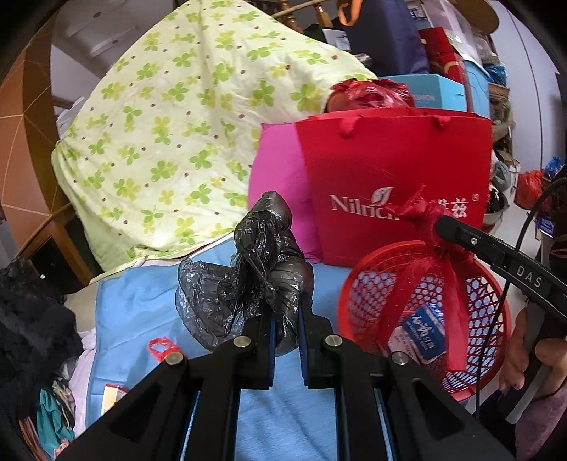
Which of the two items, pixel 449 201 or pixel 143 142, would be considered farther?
pixel 143 142

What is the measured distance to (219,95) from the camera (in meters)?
0.68

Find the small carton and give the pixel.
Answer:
(424, 332)

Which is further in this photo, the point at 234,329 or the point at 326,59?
the point at 326,59

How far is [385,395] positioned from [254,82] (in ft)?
2.71

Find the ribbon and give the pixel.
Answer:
[454, 301]

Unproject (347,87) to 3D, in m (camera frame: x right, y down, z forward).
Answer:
(0.155, -0.374, 0.407)

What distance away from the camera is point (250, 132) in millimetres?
750

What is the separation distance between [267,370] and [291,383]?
289 mm

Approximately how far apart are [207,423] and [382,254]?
30.1cm

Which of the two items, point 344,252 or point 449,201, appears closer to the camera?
point 449,201

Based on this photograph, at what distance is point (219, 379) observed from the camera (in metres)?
0.06

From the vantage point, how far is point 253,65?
1.851 feet

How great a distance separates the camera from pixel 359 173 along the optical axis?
30.7cm

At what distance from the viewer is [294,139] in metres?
0.49

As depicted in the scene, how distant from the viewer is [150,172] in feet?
2.75

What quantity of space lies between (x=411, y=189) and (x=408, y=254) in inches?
3.84

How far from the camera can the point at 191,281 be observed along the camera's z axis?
12.7cm

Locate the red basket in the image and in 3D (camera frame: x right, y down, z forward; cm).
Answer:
(358, 301), at (10.5, 8.0, 28.3)

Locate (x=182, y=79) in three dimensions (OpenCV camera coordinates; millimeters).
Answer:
(-479, -781, 736)
